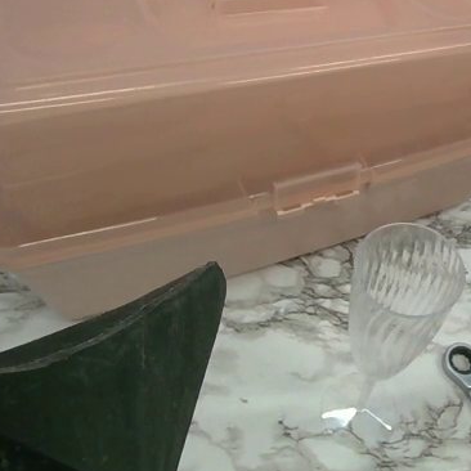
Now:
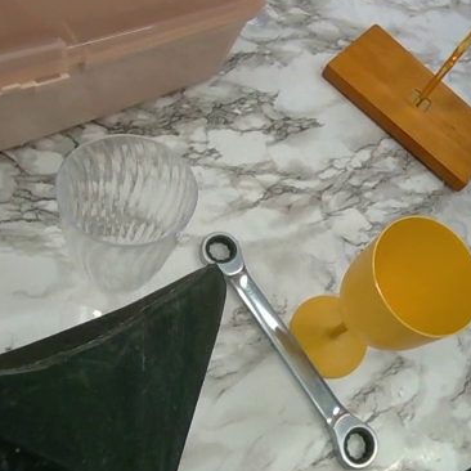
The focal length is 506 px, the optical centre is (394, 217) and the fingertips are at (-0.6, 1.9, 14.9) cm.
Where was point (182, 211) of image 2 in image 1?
[446, 295]
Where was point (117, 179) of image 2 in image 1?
[405, 254]
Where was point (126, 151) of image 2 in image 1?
[412, 235]
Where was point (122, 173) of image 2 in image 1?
[409, 249]
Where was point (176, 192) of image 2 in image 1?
[445, 276]
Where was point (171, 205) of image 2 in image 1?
[441, 287]
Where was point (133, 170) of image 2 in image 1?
[417, 248]
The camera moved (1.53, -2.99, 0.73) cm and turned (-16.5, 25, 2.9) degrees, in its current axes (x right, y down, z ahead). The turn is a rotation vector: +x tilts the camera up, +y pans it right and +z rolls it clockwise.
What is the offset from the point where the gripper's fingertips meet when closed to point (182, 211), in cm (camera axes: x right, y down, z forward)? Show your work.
Match in image 1: (446, 295)
Lens distortion: small
Corrected for the turn = (446, 295) rotated by (16.5, -25, -2.9) degrees = (217, 149)
Shift in y = 149 − 211 = -62 px
Pixels from centre = 149 − 217 = -68 px
Depth = (focal length × move down − pixels from centre × move ahead) / shift = (506 × (-2.99) − (-68) × 0.73) / (-62) = (-1512.94 − (-49.64)) / (-62) = -1463.3 / (-62) = 23.6 cm
Right of the camera = (x − centre x) × depth / focal length = (182 − 394) × 23.6 / 506 = -9.9 cm
Down from the camera = (y − centre y) × depth / focal length = (211 − 217) × 23.6 / 506 = -0.3 cm
Offset = (right, down, depth) − fingertips = (-9.9, -0.3, 23.6) − (-0.6, 1.9, 14.9) = (-9.3, -2.2, 8.7) cm
Between the fingers? no
